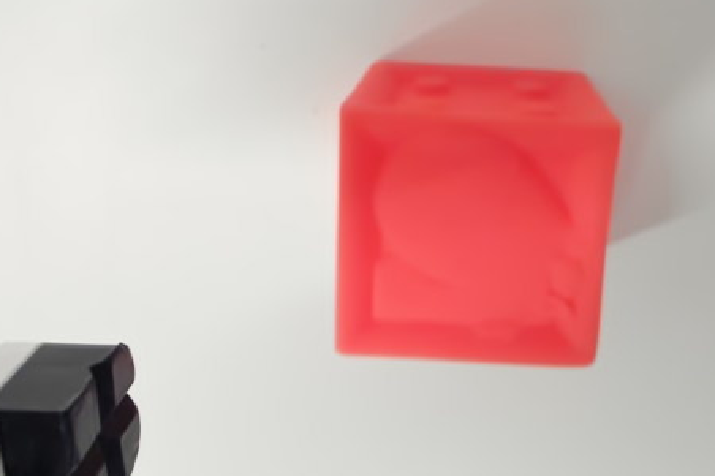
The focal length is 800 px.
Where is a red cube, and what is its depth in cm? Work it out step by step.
Pixel: (480, 168)
Endpoints: (340, 206), (607, 220)
Size in the image = √((607 - 340)² + (220 - 206)²) = 267 px
Actual size ≈ 5.3 cm
Distance = focal length × actual size / size in the image = 800 × 5.3 / 267 = 15.9 cm
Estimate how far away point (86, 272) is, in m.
0.21
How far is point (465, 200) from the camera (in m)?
0.16
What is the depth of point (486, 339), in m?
0.17
